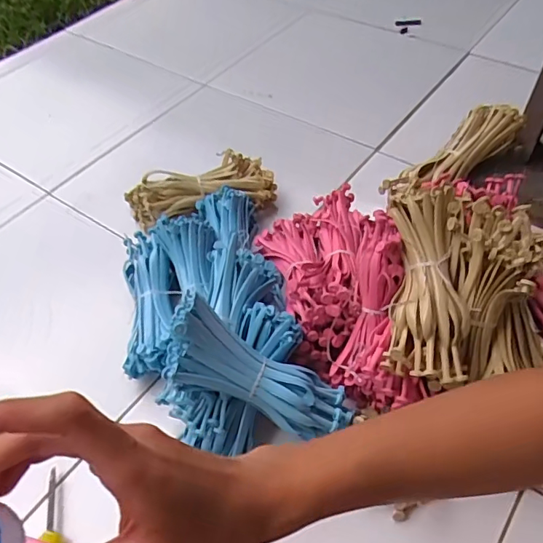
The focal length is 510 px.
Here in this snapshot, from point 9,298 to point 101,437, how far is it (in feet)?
2.216

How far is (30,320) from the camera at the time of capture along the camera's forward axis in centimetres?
80.8

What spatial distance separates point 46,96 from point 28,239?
72.1 cm

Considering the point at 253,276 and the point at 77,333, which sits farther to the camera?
the point at 77,333

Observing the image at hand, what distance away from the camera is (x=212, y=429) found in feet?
1.698

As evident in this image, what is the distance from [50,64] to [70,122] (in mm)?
178

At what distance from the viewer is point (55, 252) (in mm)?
777

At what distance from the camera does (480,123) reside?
72.4cm

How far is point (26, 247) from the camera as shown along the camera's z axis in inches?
29.94

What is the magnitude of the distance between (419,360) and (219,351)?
0.627 ft

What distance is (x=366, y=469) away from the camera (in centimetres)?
26.2

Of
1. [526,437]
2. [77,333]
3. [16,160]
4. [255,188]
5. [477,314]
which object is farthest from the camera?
[16,160]

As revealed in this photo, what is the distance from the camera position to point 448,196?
1.705ft

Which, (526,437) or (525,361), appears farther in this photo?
(525,361)

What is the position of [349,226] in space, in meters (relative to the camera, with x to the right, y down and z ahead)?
(0.094, -0.054, 0.614)

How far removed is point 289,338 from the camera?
0.541 metres

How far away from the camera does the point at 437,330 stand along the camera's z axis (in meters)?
0.482

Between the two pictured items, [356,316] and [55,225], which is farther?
[55,225]

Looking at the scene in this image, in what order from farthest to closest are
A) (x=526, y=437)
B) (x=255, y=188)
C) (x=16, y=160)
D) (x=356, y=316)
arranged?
1. (x=16, y=160)
2. (x=255, y=188)
3. (x=356, y=316)
4. (x=526, y=437)

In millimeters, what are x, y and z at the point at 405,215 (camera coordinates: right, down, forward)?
(139, -58, 531)

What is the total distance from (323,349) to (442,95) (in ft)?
2.245

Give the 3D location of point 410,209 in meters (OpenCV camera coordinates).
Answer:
(0.144, -0.065, 0.529)

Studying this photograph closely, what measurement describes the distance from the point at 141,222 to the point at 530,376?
0.608 meters
